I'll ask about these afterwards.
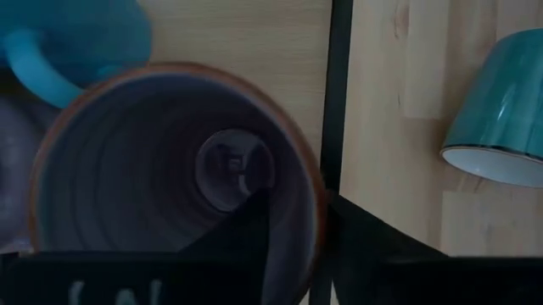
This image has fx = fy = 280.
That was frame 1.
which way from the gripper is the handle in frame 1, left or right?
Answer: left
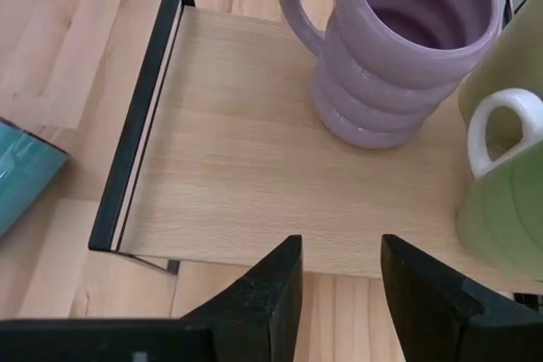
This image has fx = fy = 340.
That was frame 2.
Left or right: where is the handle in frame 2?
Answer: right
